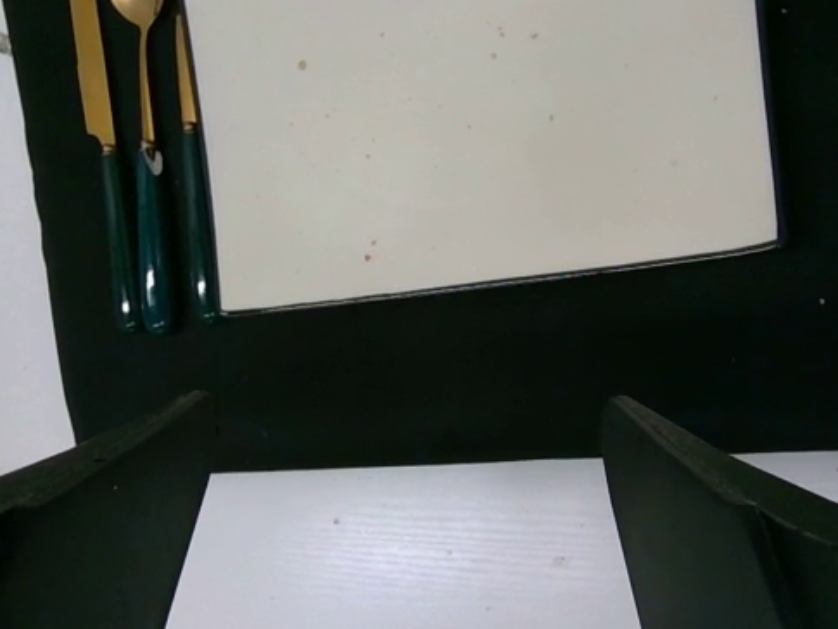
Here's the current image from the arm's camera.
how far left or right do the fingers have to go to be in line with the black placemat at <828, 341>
13.9 centimetres right.
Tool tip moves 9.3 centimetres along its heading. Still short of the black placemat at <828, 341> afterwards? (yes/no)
No.
